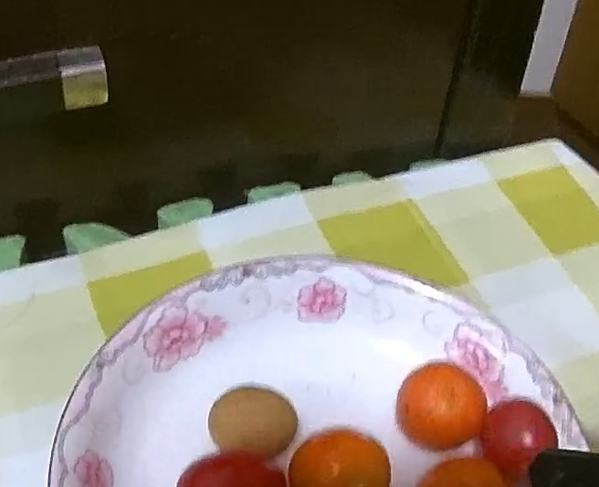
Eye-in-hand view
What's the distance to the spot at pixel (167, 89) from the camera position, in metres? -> 0.298 m.
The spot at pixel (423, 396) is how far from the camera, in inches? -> 9.2 in.
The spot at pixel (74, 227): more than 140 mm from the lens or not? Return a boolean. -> True
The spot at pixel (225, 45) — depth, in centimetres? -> 29.5 cm.
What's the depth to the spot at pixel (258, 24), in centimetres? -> 29.5 cm.
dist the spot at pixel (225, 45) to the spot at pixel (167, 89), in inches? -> 1.3 in.
